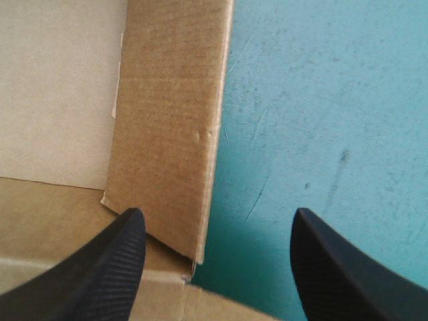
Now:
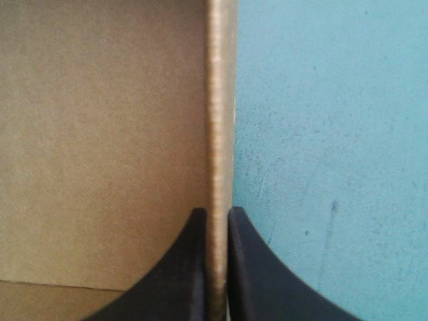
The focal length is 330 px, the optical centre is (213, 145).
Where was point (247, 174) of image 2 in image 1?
[240, 110]
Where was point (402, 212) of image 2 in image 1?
[423, 168]
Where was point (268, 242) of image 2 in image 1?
[259, 194]
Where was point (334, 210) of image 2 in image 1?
[343, 161]
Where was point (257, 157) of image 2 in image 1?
[255, 89]
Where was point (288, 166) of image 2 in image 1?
[294, 103]
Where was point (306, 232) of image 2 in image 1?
[306, 185]
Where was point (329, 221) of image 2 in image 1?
[335, 173]
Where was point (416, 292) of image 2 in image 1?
[424, 258]
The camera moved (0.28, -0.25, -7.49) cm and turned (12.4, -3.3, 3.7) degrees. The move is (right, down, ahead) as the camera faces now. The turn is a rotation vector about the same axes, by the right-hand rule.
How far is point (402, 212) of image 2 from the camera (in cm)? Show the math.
Same point in image 1: (423, 168)
Lens distortion: small
Without the rotation = (423, 168) rotated by (-12.4, 3.3, -3.7) degrees = (463, 229)
Disparity in x = 463 − 402 = 61 px
Pixels from centre = 463 − 213 = 250 px
Depth = (focal length × move right − pixels from centre × move ahead) ÷ disparity = (330 × 0.28 − 250 × (-7.49)) ÷ 61 = (92.4 − (-1872.5)) ÷ 61 = 1964.9 ÷ 61 = 32.2 cm
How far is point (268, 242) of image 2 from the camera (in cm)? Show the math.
Same point in image 1: (259, 194)
Lens distortion: small
Without the rotation = (259, 194) rotated by (-12.4, 3.3, -3.7) degrees = (288, 268)
Disparity in y = 268 − 242 = 26 px
Pixels from centre = 268 − 145 = 123 px
Depth = (focal length × move down − pixels from centre × move ahead) ÷ disparity = (330 × (-0.25) − 123 × (-7.49)) ÷ 26 = (-82.5 − (-921.27)) ÷ 26 = 838.77 ÷ 26 = 32.3 cm
